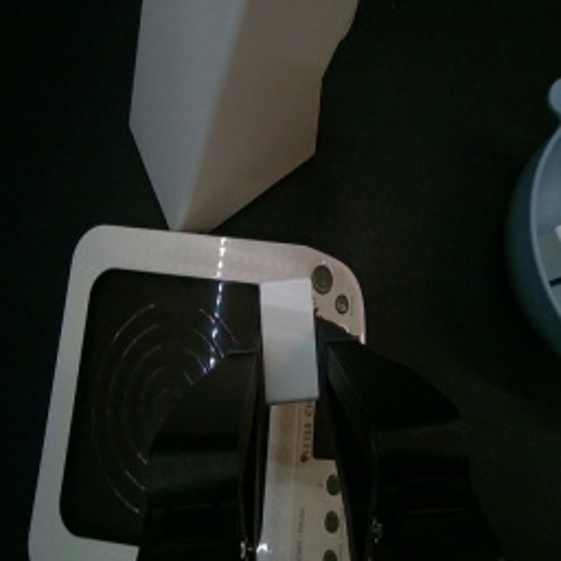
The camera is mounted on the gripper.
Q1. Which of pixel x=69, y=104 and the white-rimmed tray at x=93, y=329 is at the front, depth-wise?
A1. The white-rimmed tray at x=93, y=329

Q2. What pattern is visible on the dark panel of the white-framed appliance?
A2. Concentric curved lines

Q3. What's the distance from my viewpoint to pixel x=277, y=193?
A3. 23.9 centimetres

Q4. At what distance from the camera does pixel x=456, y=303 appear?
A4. 22.7 centimetres

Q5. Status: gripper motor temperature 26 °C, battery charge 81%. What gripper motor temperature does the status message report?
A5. The reported gripper motor temperature is 26 °C.

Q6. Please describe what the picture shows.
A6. A black gripper holds a small white block above a white-framed appliance with a dark panel and round buttons, with a larger pale angular object and part of a blue container nearby on a dark surface.

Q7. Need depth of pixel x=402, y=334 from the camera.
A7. 22.5 centimetres

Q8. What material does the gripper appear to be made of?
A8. Black plastic

